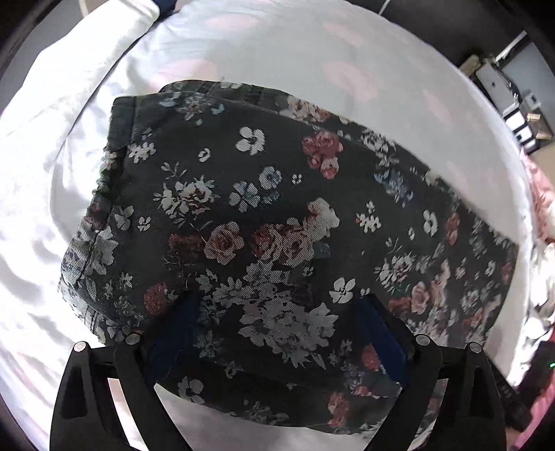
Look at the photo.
Is the spot at pixel (122, 174) less than 0.05 m from the camera?
Nope.

How far is the dark floral garment at (277, 173) from where the picture was taken (m)? Roughly is fine.
The camera is 0.11 m from the dark floral garment at (277, 173).

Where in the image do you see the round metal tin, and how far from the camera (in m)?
I can't find the round metal tin in this picture.

